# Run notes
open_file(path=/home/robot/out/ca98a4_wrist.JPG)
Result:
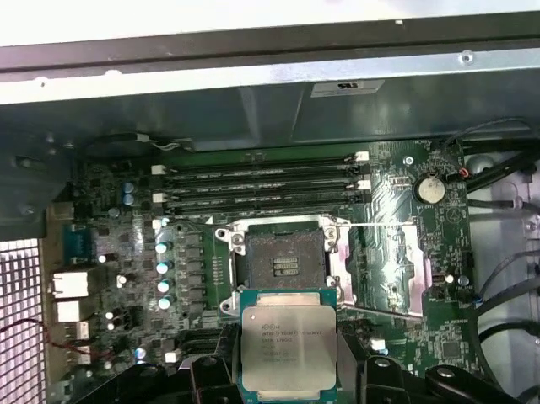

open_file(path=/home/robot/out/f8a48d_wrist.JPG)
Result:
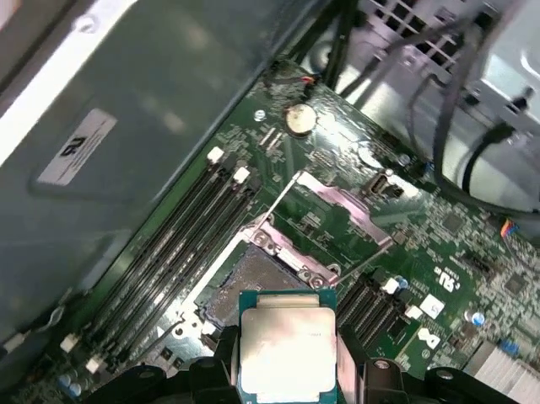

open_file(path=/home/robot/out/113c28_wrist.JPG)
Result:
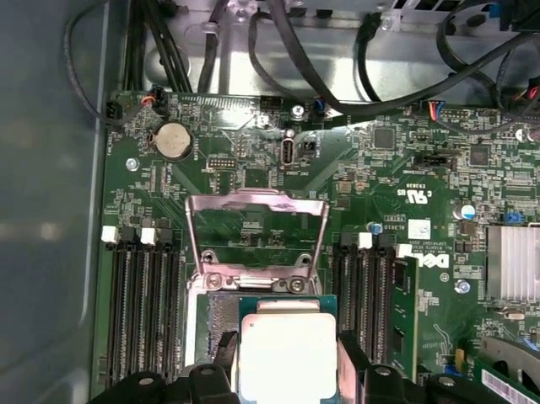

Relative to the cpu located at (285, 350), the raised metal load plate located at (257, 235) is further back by 4.7 cm.
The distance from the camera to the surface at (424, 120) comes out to 19.9 cm.
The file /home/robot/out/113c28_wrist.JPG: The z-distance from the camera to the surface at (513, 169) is 19.8 cm.
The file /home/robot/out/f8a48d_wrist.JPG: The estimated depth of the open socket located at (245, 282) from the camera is 21.8 cm.
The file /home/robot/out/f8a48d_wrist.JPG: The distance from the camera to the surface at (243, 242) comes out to 22.0 cm.
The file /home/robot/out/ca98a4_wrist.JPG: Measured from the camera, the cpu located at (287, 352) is 15.0 cm away.
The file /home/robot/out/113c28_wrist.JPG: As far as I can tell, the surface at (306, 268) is 18.4 cm from the camera.
